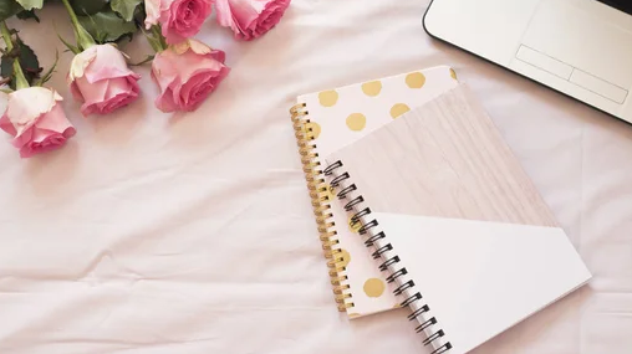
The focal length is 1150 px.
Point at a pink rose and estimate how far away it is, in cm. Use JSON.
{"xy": [36, 121], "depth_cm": 96.2}
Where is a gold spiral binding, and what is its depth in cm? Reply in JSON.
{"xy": [320, 205], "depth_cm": 98.7}
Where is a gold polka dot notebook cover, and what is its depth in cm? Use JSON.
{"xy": [337, 133], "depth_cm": 100.4}
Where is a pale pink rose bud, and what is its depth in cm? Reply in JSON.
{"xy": [249, 6], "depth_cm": 98.8}
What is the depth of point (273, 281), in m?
0.976
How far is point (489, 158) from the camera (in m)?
0.985
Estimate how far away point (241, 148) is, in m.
1.007
